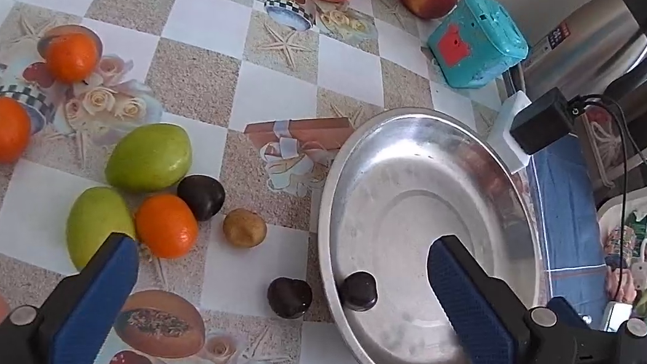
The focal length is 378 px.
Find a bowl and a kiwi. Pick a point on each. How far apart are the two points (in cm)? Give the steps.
Bowl: pixel (510, 191), depth: about 31.3 cm
Kiwi: pixel (244, 228), depth: about 21.5 cm
Difference across the image: about 24.2 cm
Depth difference = 31.3 - 21.5 = 9.8 cm
Distance = sqrt(difference across the image^2 + depth difference^2) = sqrt(24.2^2 + 9.8^2) = 26.1 cm
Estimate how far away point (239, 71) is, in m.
0.291
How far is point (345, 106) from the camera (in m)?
0.316
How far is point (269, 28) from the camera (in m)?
0.324
